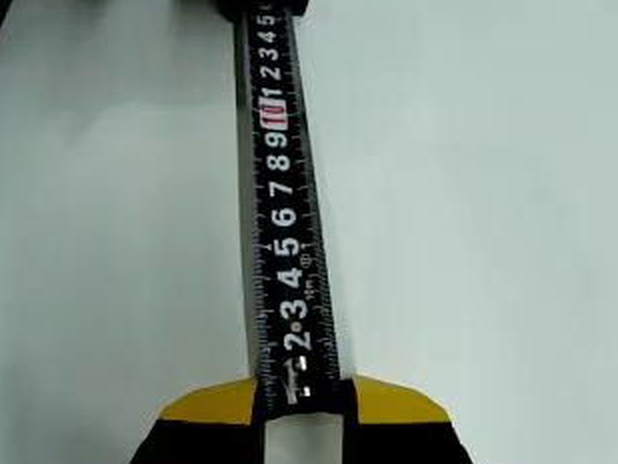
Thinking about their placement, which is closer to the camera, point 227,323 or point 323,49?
point 227,323

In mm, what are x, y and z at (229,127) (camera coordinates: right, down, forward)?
(-31, -40, 157)

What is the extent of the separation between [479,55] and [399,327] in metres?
0.122

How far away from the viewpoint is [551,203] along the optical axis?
0.492ft

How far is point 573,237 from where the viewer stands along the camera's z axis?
147 mm

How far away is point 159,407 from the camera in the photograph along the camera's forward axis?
0.131 meters

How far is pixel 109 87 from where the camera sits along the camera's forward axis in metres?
0.162

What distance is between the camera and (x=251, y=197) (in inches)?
5.40

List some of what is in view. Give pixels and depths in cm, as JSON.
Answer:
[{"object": "blade", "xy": [279, 243], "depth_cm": 12.7}]

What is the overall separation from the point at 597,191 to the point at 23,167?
9.72 inches

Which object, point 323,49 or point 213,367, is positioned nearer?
point 213,367

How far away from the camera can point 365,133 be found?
15.7cm

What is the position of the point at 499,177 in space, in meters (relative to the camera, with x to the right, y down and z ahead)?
(0.074, -0.020, 0.153)

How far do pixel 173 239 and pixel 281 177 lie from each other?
0.045 metres

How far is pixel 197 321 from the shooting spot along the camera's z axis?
139mm

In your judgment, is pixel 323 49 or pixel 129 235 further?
pixel 323 49

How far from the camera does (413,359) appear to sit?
13.6cm

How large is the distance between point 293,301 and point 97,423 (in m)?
0.087
